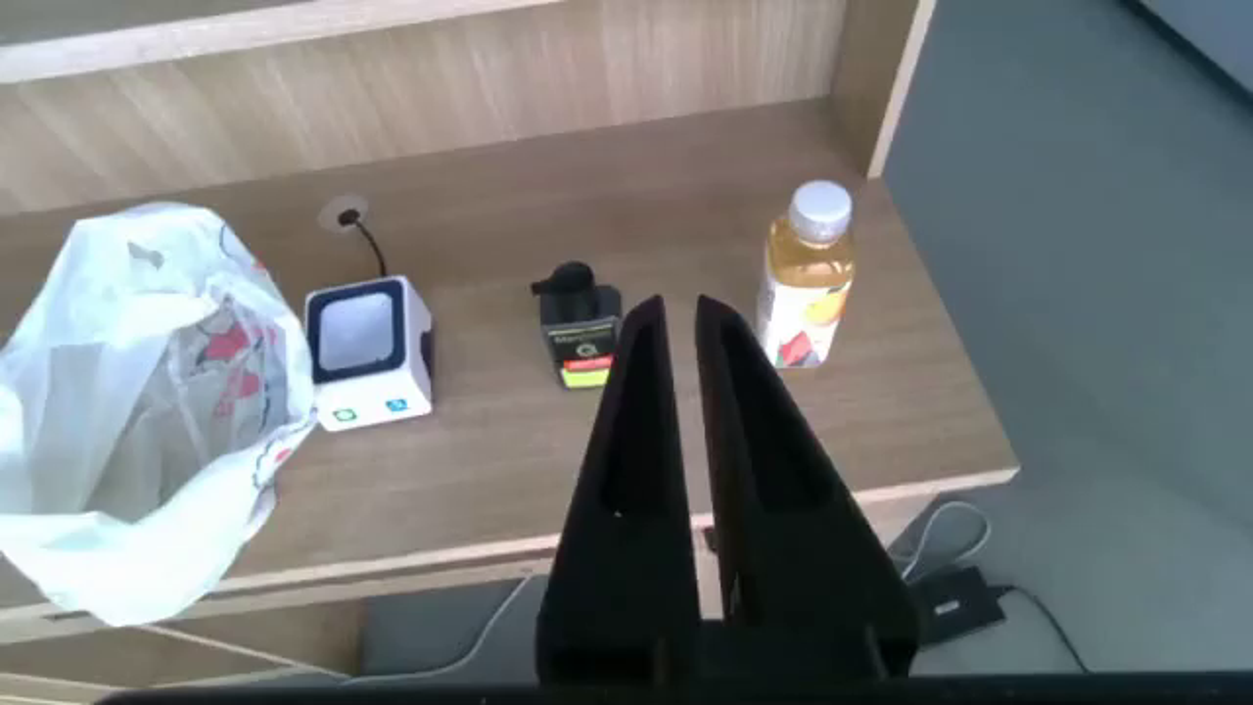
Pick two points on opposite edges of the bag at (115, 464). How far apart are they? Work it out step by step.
Actual size ≈ 28.9 cm
Endpoints: (43, 589), (242, 248)
Size in pixels = sqrt((242 - 43)^2 + (589 - 248)^2) = 395 px
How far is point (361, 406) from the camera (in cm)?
54.3
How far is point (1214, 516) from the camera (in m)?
1.228
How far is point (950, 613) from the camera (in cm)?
112.2
